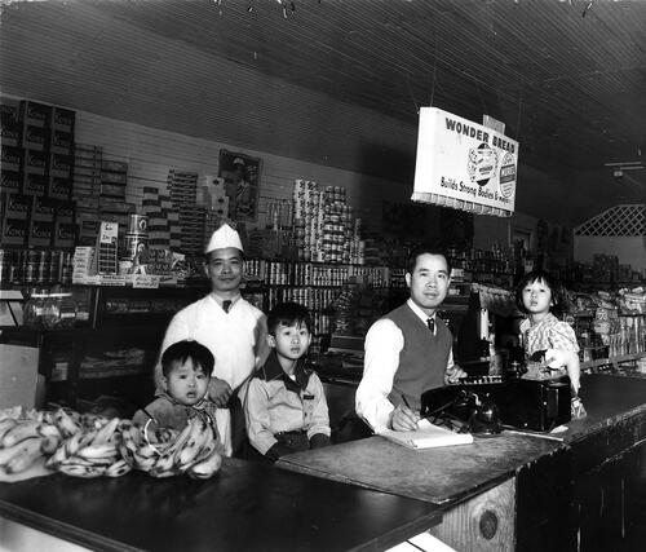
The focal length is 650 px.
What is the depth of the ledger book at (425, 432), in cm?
214.6
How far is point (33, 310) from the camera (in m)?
5.012
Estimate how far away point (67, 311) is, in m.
5.109
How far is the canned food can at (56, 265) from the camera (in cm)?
520.3
